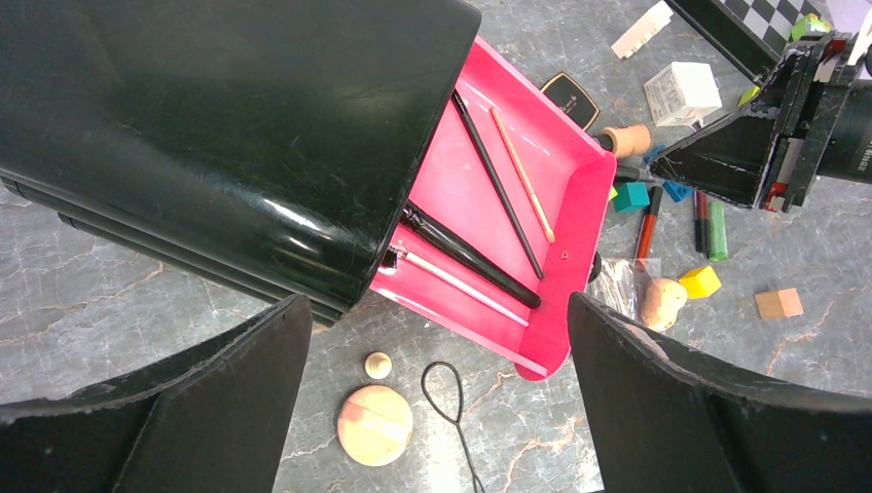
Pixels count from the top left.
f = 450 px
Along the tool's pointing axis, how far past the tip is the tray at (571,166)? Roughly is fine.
19 centimetres

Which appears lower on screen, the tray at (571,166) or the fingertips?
the fingertips

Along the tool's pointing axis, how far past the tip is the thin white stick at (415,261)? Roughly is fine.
8 centimetres

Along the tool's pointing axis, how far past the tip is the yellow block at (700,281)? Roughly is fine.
19 centimetres

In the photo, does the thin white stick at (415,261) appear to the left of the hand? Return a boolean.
true

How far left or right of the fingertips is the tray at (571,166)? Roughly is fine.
right by 10 centimetres

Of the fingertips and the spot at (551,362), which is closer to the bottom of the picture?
the spot at (551,362)

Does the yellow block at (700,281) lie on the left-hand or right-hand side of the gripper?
right

